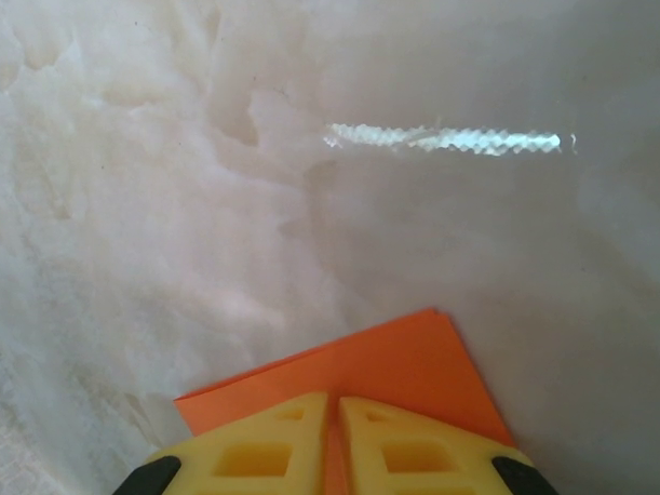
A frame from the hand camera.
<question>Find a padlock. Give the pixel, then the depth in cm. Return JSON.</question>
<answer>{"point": null, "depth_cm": null}</answer>
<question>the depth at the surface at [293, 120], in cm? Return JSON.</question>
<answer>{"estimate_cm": 7.8}</answer>
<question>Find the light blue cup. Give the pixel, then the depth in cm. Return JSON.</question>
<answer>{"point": null, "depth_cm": null}</answer>
